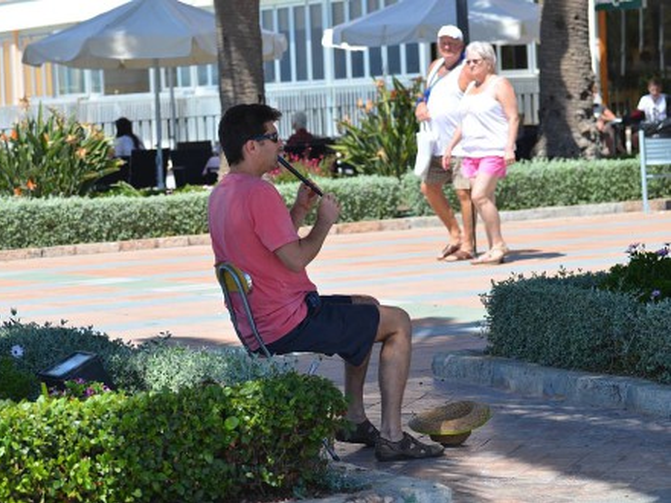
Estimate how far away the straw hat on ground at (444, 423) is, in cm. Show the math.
Endpoints: (413, 431), (489, 406)
Actual size ≈ 32.4 cm
Apparent size = √((489 − 413)² + (431 − 406)²) = 80 px
Focal length ≈ 1860 px
Depth = focal length × actual size / apparent size = 1860 × 32.4 / 80 = 753.3 cm
